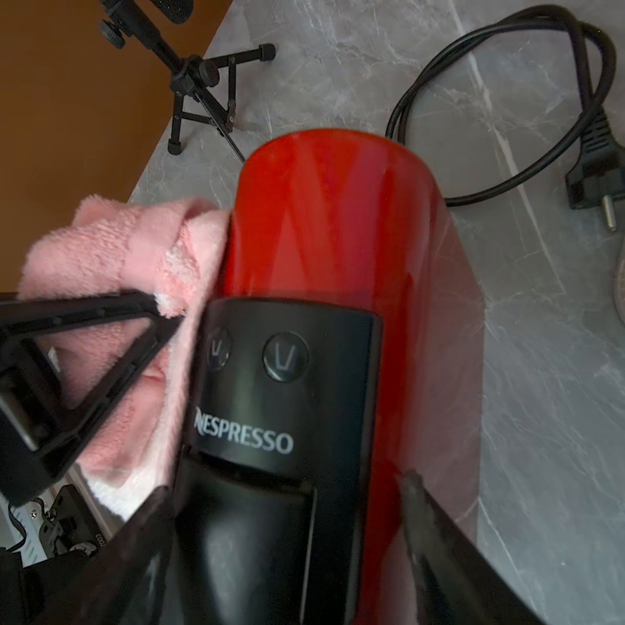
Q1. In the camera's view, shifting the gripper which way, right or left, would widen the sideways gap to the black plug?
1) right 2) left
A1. 2

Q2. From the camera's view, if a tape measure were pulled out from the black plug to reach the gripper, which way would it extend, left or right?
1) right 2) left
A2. 2

